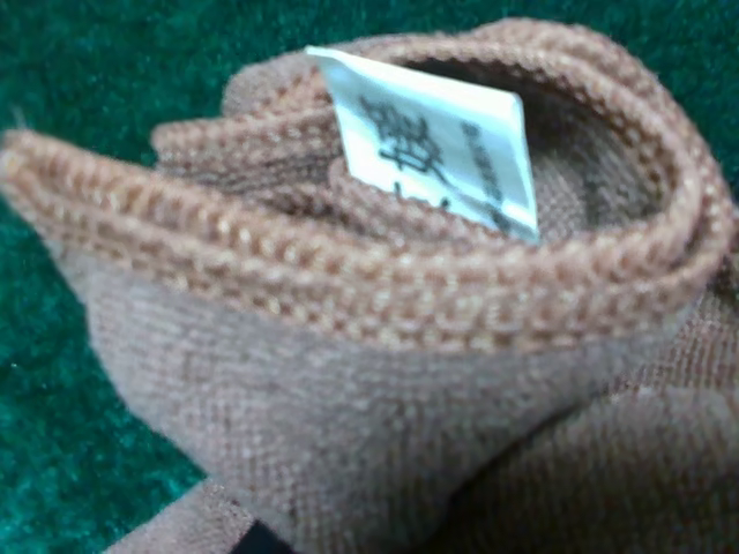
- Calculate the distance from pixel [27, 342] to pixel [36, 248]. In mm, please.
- Somewhere around 21 millimetres.
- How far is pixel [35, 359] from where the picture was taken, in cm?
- Around 16.1 centimetres.
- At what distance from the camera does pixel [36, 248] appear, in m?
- About 0.158 metres.
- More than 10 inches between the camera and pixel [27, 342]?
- no
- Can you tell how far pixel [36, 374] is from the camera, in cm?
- Maybe 16.1 centimetres.
